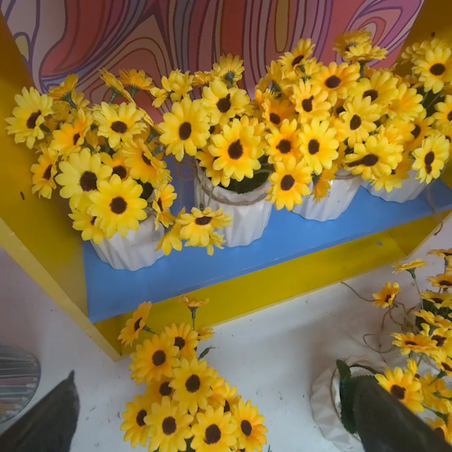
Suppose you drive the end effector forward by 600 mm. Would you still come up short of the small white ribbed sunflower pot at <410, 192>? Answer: no
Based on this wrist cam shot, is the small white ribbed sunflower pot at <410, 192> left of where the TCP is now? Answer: no
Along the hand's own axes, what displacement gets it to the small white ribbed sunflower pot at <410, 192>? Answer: right 252 mm, down 28 mm and forward 284 mm
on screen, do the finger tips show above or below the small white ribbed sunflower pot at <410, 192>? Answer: below
